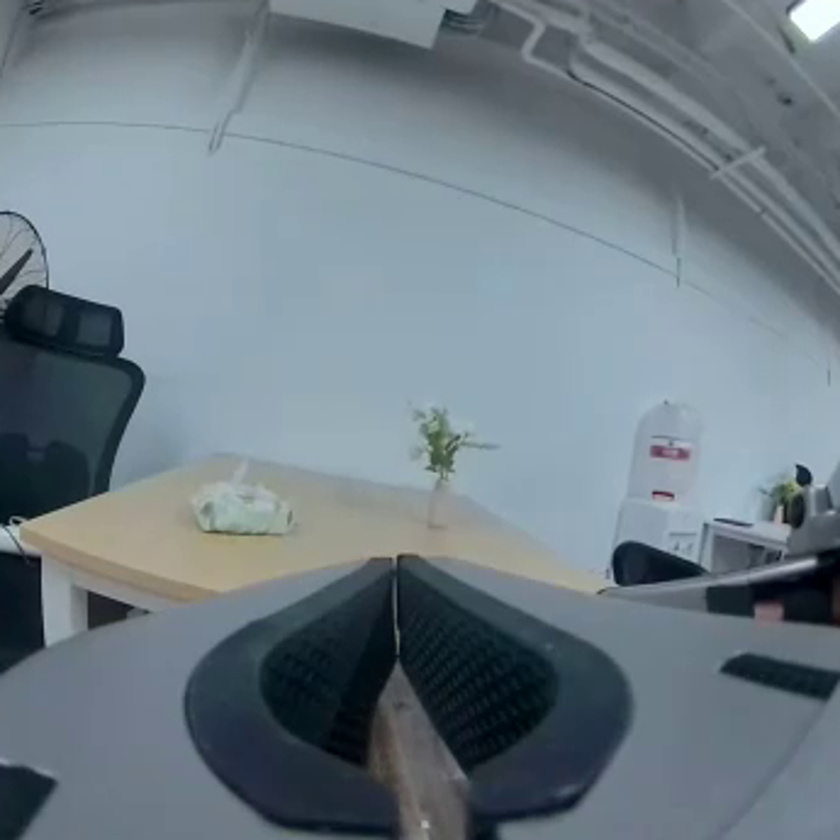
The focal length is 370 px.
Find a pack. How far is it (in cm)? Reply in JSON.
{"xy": [239, 505], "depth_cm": 56.8}
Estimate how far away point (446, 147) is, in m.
1.597
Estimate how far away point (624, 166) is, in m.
1.824
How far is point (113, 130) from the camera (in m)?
1.294
